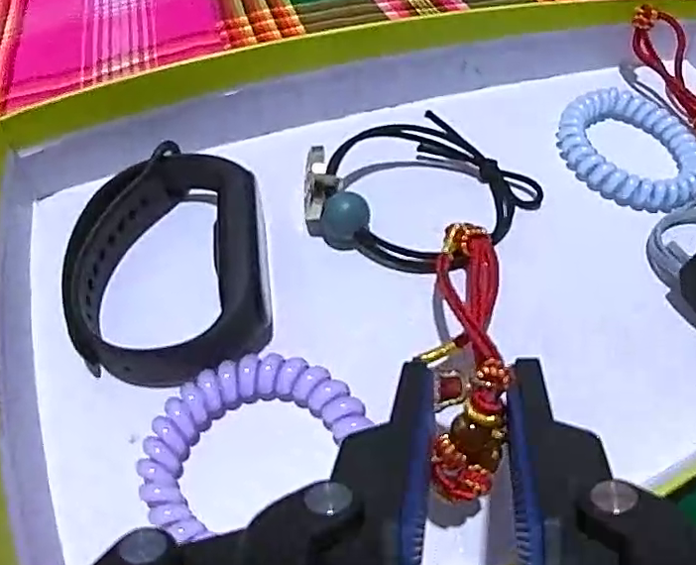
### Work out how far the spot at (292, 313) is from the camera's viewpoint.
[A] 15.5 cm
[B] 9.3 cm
A

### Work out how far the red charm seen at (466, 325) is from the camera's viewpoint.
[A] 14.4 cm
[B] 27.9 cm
A

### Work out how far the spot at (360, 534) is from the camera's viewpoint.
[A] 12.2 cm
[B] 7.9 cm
B

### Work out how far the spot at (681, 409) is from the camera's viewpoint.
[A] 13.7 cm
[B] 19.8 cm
A

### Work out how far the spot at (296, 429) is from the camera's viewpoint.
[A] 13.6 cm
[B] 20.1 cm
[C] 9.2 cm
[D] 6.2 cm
A

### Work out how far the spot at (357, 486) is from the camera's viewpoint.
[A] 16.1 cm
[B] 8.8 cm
B

